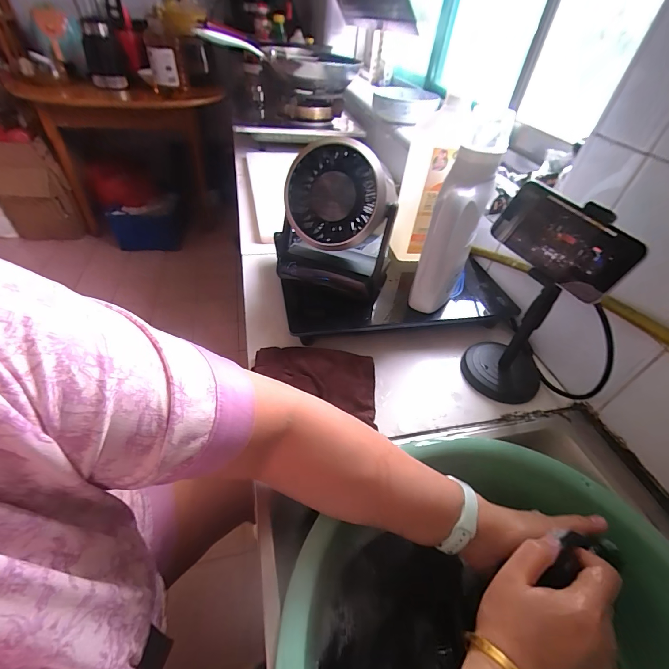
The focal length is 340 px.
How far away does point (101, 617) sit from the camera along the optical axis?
224mm

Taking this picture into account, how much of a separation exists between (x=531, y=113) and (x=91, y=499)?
102.1cm

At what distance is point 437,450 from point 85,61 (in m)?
2.733

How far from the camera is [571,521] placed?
1.100ft

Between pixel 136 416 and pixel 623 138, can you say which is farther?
pixel 623 138

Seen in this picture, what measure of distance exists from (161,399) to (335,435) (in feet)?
0.486

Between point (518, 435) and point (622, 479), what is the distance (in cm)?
12.8

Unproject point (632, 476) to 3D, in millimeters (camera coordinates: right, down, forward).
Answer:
(363, 173, 416)

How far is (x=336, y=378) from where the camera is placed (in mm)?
462

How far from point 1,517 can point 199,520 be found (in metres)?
0.557

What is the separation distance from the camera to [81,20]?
1867mm

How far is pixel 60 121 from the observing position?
1888 millimetres

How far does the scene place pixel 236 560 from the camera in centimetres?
97.9

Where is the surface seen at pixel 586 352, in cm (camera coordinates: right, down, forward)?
(38.7, 2.7, 52.5)

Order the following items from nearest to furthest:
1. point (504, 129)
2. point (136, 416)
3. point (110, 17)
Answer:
point (136, 416) < point (504, 129) < point (110, 17)

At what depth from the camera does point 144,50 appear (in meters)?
1.873

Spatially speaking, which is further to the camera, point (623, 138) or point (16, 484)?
point (623, 138)

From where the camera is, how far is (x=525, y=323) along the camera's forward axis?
448 mm

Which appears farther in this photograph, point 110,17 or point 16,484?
point 110,17

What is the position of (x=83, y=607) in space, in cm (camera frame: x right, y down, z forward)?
(-15.2, 16.6, 20.8)

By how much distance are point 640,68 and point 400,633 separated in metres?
0.652

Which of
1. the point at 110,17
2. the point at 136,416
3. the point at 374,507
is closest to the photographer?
the point at 136,416

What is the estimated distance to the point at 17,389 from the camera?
0.157 metres
